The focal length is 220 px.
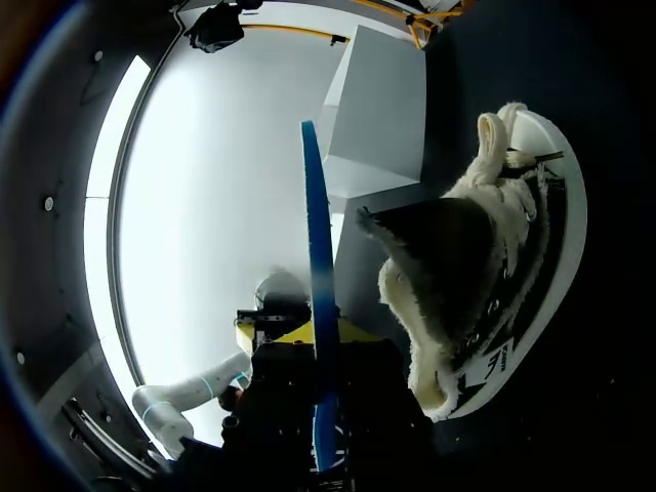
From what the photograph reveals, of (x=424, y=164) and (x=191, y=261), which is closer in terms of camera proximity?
(x=424, y=164)

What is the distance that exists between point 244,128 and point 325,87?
0.680 m

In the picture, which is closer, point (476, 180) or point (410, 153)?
point (476, 180)

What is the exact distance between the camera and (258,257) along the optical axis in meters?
1.547

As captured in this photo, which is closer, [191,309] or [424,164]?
[424,164]

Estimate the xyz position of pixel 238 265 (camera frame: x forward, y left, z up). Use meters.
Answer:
(1.521, 0.686, -0.167)

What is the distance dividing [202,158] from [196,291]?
103.6 cm

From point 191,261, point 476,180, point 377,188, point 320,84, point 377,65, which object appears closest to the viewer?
point 476,180

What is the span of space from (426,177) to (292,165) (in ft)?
4.384

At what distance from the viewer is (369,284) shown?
16.21 inches

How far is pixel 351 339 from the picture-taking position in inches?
3.45

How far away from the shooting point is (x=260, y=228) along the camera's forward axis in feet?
4.991

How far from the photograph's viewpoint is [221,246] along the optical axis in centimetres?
148.7

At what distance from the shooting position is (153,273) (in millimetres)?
1354

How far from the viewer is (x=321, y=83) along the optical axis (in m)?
1.313

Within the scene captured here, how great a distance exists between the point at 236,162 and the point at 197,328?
4.317ft

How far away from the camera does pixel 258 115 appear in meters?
1.338

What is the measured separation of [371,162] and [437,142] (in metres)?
0.101

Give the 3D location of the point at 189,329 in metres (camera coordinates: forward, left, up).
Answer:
(1.361, 1.120, -0.684)

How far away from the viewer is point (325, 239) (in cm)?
8.6

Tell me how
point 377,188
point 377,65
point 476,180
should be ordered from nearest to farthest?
point 476,180 → point 377,65 → point 377,188

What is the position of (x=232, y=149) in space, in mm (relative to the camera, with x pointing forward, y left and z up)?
(1375, 719, 697)

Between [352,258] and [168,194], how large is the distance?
1.647m
